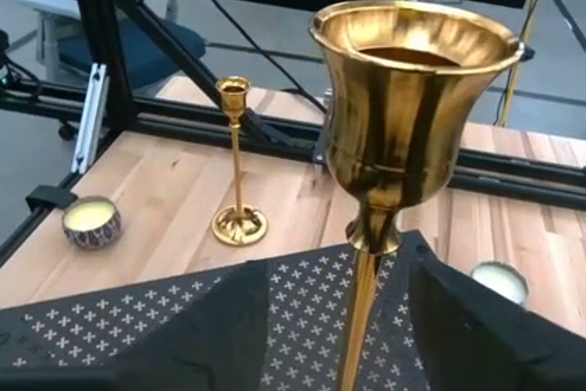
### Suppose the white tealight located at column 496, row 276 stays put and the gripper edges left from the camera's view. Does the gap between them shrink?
no

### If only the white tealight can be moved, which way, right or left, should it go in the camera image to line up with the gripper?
left

